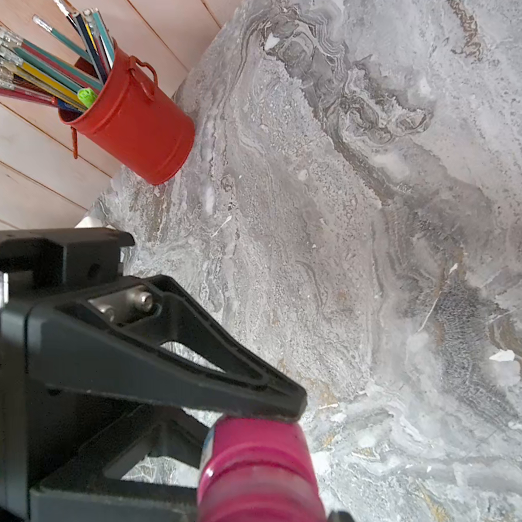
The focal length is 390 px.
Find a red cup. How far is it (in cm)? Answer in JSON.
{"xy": [133, 122], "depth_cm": 41.5}
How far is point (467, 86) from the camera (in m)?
0.295
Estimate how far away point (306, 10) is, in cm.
41.8
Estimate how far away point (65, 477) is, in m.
0.127
